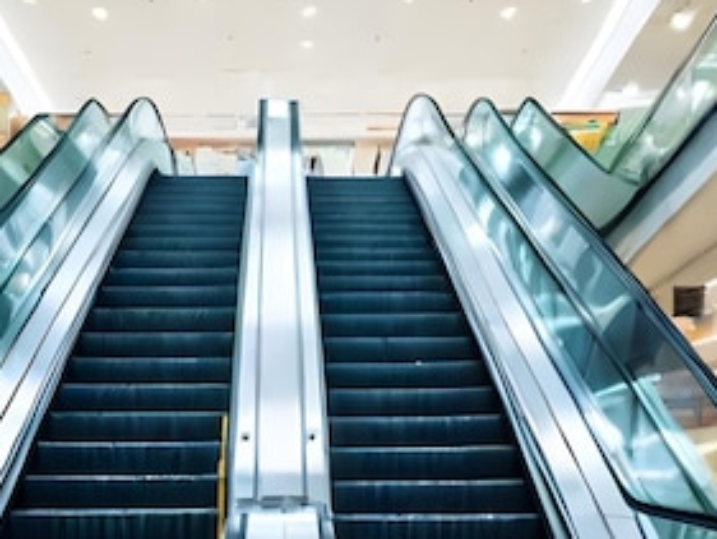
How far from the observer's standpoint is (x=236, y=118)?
22.0 meters

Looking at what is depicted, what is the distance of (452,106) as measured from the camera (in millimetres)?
21335

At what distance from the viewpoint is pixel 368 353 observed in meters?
6.46

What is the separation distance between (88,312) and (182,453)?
76.7 inches

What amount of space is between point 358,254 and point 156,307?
5.90ft

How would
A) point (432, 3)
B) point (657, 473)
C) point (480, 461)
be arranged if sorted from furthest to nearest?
point (432, 3) → point (480, 461) → point (657, 473)

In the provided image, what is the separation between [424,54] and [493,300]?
41.6ft

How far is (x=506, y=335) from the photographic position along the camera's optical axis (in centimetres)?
609

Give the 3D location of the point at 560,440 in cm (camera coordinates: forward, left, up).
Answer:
(499, -100, -85)

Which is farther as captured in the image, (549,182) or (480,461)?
(549,182)

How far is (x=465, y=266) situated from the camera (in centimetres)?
729

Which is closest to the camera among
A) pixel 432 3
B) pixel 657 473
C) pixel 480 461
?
pixel 657 473

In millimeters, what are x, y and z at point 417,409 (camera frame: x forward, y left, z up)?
(5854, -340, -824)

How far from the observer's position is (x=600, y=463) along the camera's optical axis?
4757mm

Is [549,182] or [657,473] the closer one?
[657,473]

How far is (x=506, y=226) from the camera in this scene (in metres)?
7.26

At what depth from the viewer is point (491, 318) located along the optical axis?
638 centimetres

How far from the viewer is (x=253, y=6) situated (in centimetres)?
1633

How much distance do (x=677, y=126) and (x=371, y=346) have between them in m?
4.86

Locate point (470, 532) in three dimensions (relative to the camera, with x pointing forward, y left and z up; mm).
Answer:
(4669, -523, -1232)

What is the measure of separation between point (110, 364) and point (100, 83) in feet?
48.1

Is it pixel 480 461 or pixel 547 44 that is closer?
pixel 480 461

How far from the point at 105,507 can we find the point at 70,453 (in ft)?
1.40
